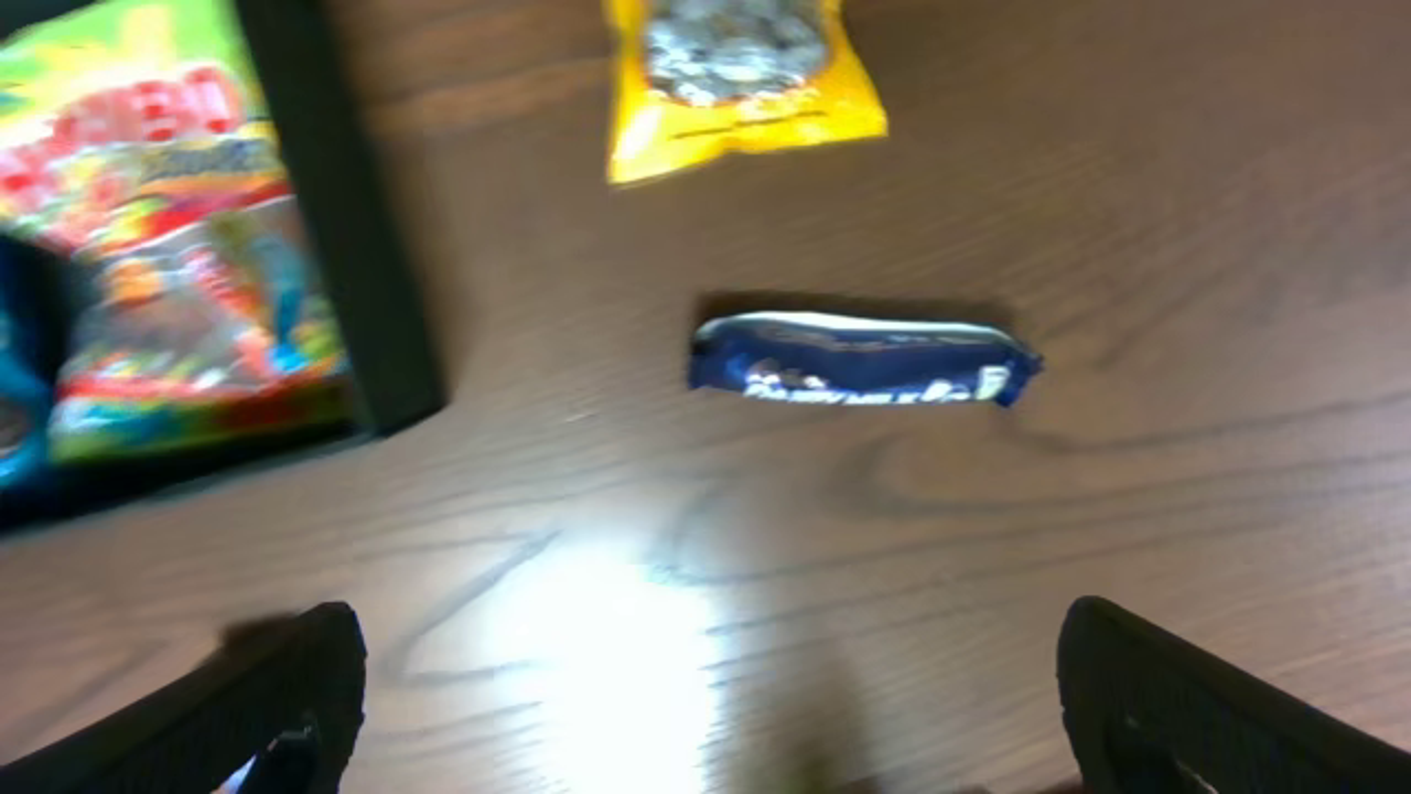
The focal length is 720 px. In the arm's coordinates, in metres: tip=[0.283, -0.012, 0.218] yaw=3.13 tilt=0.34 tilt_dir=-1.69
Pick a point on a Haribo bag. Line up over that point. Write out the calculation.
Haribo bag: pixel (144, 184)
Going straight down, the gripper lands at: (681, 422)
Gap right in the image ≈ -0.194 m
Gap up in the image ≈ 0.093 m
Image right, in the arm's axes = (cos(yaw), sin(yaw)) = (cos(3.13), sin(3.13)) = (-1.000, 0.012)
Image up, in the arm's axes = (-sin(yaw), cos(yaw)) = (-0.012, -1.000)
Move = gap right · image right + gap up · image up = -0.194 · (-1.000, 0.012) + 0.093 · (-0.012, -1.000) = (0.193, -0.095) m
Goal = tip + move = (0.283, -0.012) + (0.193, -0.095) = (0.476, -0.107) m
Distance to move = √(0.193² + (-0.095)²) = 0.215 m
Lined up before the move (within 0.02 m)? 0.215 ≥ 0.02, so no
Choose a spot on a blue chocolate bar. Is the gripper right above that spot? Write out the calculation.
Blue chocolate bar: pixel (785, 356)
Going straight down, the gripper lands at: (681, 422)
Gap right in the image ≈ 0.044 m
Gap up in the image ≈ 0.032 m
Image right, in the arm's axes = (cos(yaw), sin(yaw)) = (cos(3.13), sin(3.13)) = (-1.000, 0.012)
Image up, in the arm's axes = (-sin(yaw), cos(yaw)) = (-0.012, -1.000)
Move = gap right · image right + gap up · image up = 0.044 · (-1.000, 0.012) + 0.032 · (-0.012, -1.000) = (-0.044, -0.031) m
Goal = tip + move = (0.283, -0.012) + (-0.044, -0.031) = (0.239, -0.043) m
Distance to move = √((-0.044)² + (-0.031)²) = 0.054 m
Lined up (within 0.02 m)? 0.054 ≥ 0.02, so no
